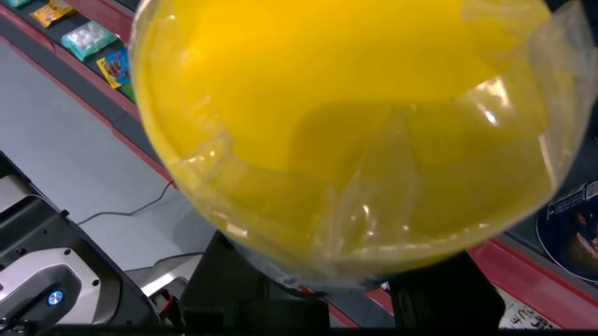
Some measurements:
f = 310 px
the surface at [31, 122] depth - 1.44 meters
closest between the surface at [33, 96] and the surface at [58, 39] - the surface at [58, 39]
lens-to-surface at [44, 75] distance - 1.54 meters
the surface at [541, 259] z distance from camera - 0.23 meters
